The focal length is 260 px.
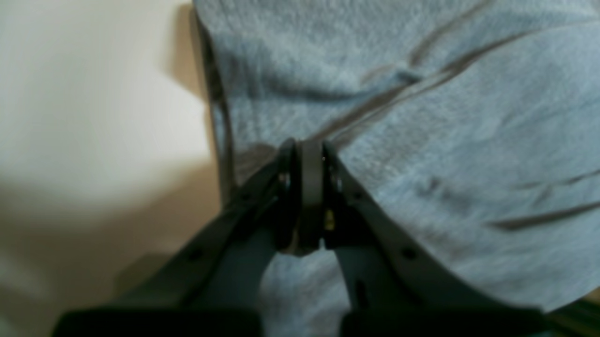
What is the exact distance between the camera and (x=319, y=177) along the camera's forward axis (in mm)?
100

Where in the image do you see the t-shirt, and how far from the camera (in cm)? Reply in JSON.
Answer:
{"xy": [422, 117], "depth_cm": 16.1}

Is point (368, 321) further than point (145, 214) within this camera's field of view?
No

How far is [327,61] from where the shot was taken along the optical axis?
15.2 centimetres

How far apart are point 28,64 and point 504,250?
322mm

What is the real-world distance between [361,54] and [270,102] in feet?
0.218

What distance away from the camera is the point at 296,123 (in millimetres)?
152

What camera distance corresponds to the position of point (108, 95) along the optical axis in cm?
14.0

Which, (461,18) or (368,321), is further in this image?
(461,18)

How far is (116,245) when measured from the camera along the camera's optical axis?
0.455 feet

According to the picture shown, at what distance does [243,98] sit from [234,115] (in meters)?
0.011

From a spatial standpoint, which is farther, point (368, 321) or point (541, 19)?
point (541, 19)

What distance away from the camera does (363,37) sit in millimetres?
159

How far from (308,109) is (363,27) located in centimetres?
6.3

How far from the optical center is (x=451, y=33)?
0.165m

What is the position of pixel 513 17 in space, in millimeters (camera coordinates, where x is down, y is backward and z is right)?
(-105, -170, 142)

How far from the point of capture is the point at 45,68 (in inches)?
5.45

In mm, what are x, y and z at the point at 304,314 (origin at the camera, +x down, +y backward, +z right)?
(87, -154, 0)
